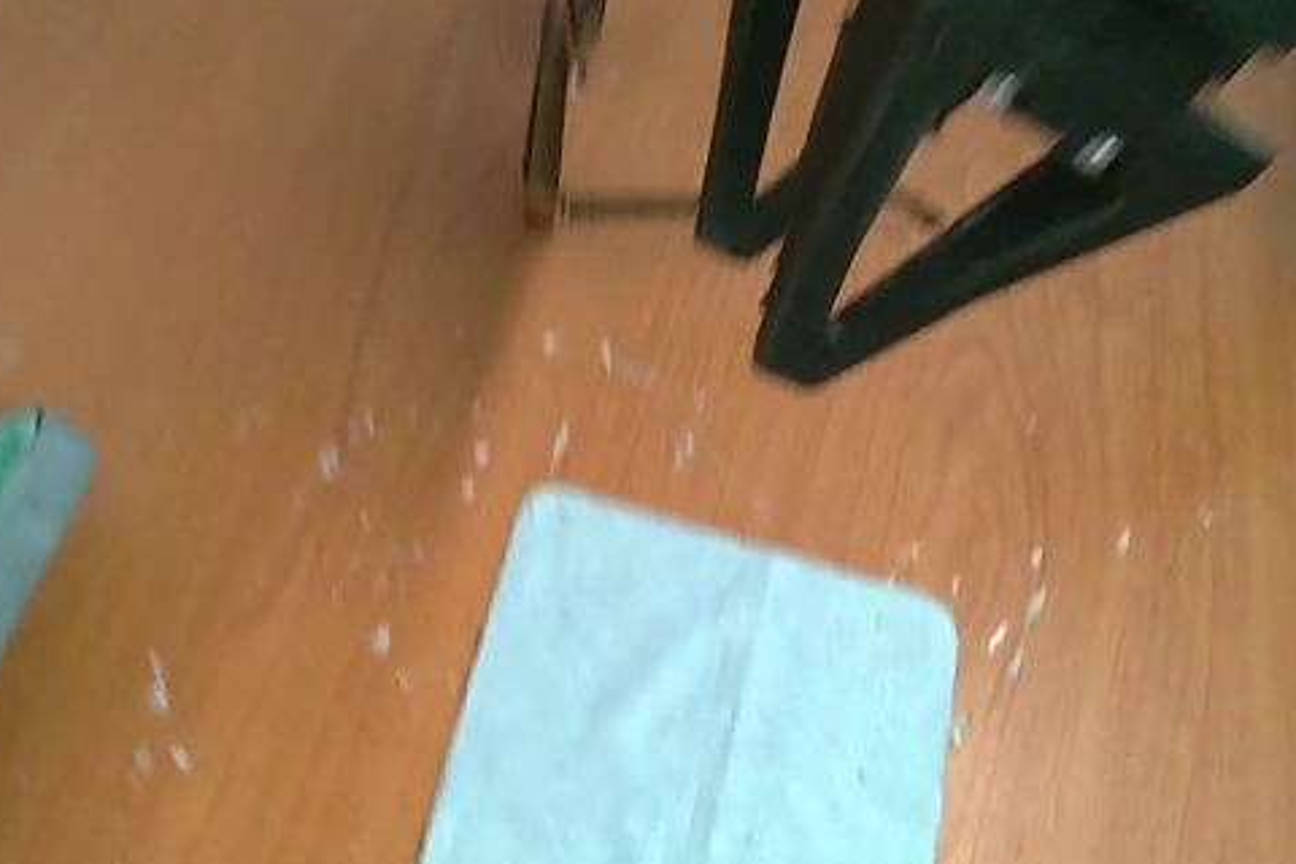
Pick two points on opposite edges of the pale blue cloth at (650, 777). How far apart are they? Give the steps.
Physical size ≈ 13.3 cm
Edge pixels: (459, 726), (931, 852)
Size in pixels = √((931 − 459)² + (852 − 726)²) = 489 px
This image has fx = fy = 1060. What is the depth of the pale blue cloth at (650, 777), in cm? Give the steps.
Distance from the camera = focal length × physical size ÷ size in pixels = 1060 × 13.3 ÷ 489 = 28.8 cm
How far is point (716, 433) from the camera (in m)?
0.325
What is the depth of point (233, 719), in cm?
27.4
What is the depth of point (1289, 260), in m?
0.387
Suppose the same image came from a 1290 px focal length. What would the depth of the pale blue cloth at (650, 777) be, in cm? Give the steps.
Distance from the camera = focal length × physical size ÷ size in pixels = 1290 × 13.3 ÷ 489 = 35.1 cm
